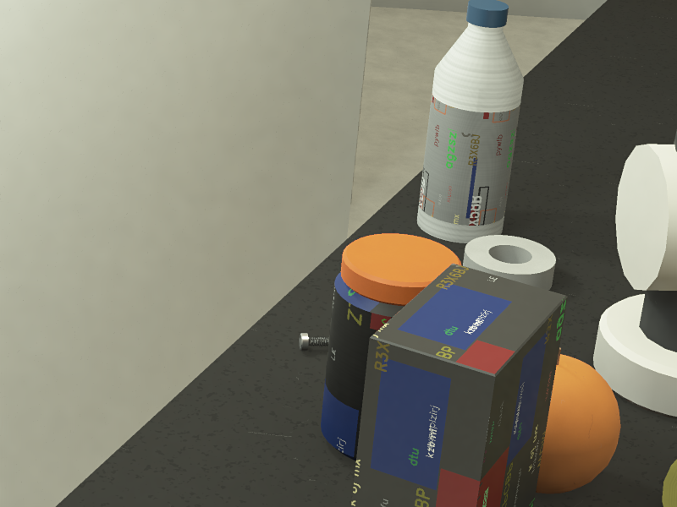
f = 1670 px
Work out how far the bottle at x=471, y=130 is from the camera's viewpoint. It's roughly 1.24 metres from the lens.
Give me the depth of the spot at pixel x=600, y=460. The spot at pixel x=600, y=460 sits about 0.94 metres away.
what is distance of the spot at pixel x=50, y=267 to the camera 1.57 metres.
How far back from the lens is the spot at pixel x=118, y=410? I'd say 1.79 metres.
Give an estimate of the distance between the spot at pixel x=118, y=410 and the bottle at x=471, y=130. Around 0.69 metres, point to point.
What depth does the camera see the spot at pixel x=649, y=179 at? The depth is 1.04 metres.
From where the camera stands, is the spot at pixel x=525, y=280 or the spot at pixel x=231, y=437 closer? The spot at pixel x=231, y=437, I think.
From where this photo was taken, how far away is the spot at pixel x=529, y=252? Roughly 1.23 metres from the viewpoint.
